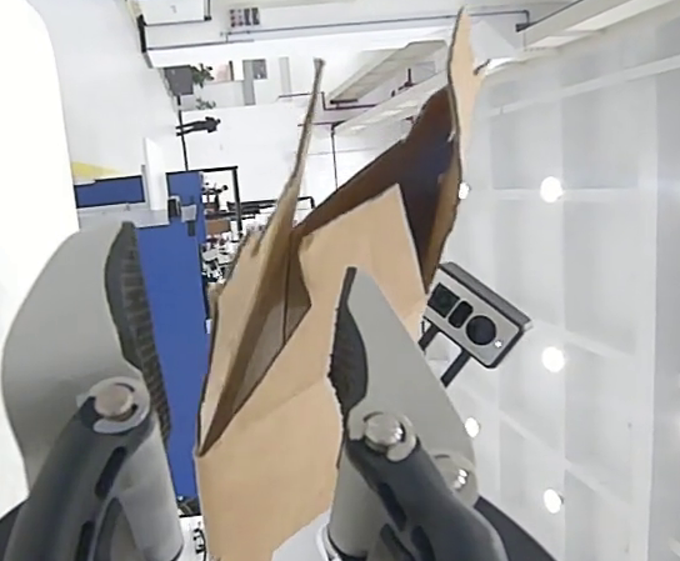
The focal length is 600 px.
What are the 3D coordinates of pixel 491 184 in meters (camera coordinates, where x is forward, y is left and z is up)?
(7.246, -1.748, 1.115)

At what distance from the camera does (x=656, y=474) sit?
533.6cm

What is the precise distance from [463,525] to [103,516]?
0.05 m

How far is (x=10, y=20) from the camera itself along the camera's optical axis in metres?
0.50

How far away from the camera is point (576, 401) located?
6.14 metres

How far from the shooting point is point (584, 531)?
6.25 metres

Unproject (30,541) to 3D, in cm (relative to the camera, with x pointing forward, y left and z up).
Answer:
(6.8, 3.8, -3.2)

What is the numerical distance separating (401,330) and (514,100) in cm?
711.6

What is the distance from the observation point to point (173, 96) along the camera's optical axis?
6.87 meters

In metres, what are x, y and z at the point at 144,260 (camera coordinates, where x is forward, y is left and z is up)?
(1.199, 0.402, 0.041)

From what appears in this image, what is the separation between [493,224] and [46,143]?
6931 millimetres

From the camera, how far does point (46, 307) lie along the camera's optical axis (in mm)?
101

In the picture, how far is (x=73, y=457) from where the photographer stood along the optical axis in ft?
0.26

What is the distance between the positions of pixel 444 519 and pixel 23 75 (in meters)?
0.59

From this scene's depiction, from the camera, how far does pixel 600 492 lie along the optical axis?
234.94 inches

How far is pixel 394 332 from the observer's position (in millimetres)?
115
